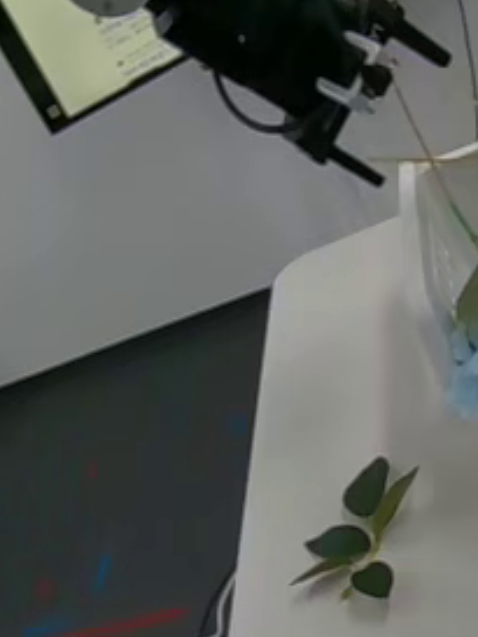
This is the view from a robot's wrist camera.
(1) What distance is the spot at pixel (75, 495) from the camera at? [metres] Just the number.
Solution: 2.41
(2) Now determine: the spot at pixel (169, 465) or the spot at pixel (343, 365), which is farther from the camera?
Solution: spot at pixel (169, 465)
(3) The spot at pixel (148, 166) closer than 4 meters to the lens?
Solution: yep
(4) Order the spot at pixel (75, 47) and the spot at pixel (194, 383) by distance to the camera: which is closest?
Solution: spot at pixel (75, 47)
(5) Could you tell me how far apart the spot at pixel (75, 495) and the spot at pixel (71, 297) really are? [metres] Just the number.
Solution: 0.73
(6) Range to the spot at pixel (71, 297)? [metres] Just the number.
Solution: 2.92
